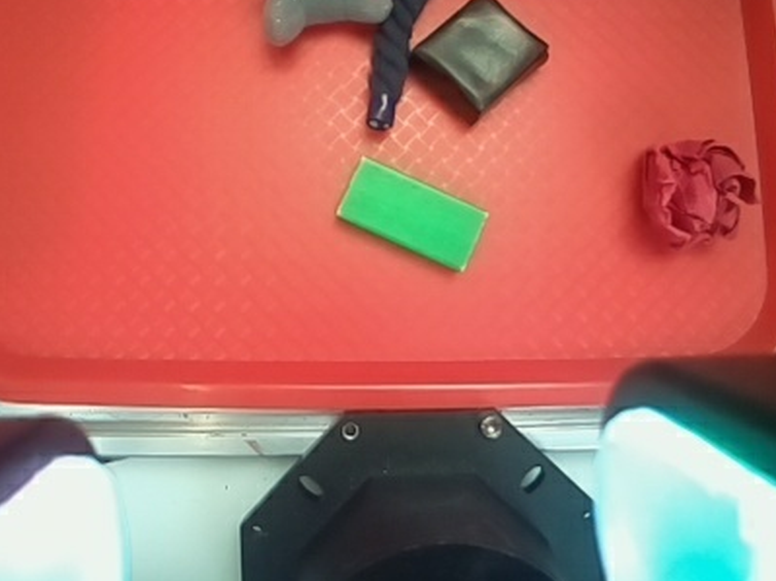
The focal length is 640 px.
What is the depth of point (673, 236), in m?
0.273
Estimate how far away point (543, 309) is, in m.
0.291
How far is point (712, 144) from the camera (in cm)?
27.1
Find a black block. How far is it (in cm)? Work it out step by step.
Pixel: (481, 53)
Opposite edges: (448, 20), (512, 84)
Size in the image = √((512 - 448)² + (84 - 20)²) = 91 px
Physical size ≈ 4.1 cm
Distance = focal length × physical size / size in the image = 640 × 4.1 / 91 = 28.8 cm
